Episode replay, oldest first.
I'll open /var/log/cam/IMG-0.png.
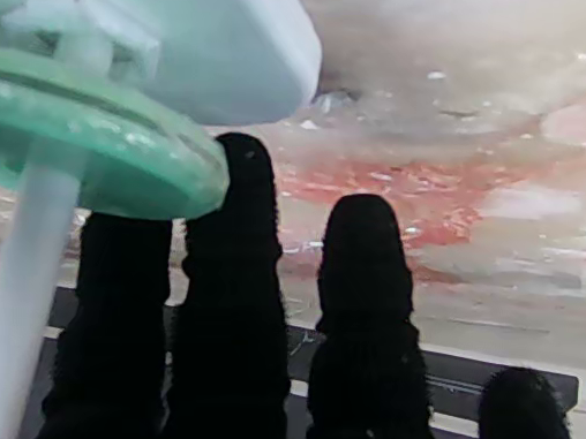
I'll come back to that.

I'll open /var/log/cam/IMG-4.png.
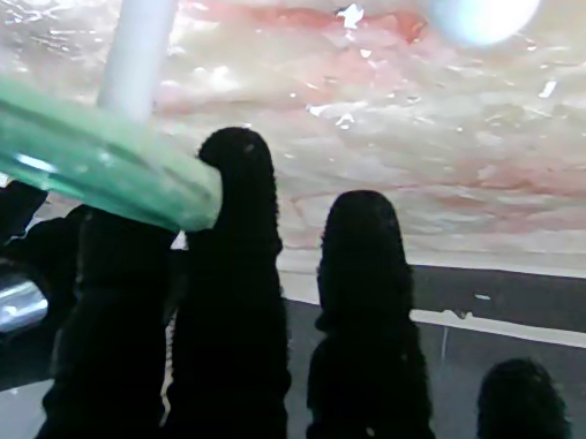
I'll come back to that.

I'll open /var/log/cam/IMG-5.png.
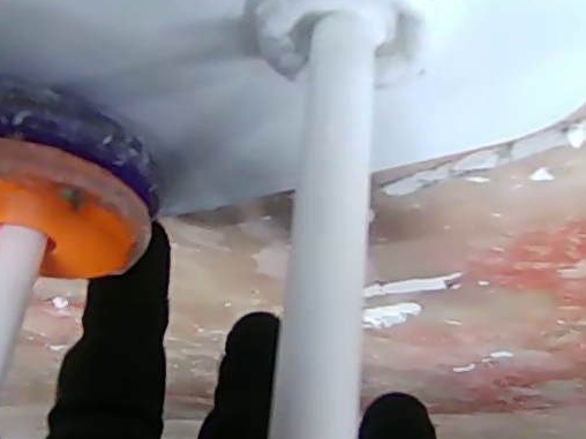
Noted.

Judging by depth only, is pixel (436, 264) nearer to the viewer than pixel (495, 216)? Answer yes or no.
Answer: No.
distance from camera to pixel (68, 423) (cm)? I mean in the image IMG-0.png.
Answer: 11.9 centimeters, roughly.
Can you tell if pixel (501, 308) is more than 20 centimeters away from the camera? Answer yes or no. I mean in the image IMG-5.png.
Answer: Yes.
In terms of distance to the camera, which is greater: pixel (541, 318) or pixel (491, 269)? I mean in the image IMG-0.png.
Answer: Pixel (541, 318) is further.
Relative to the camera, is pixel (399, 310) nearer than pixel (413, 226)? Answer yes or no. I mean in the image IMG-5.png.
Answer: No.
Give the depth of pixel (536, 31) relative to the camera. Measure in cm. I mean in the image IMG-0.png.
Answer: 11.6 centimeters.
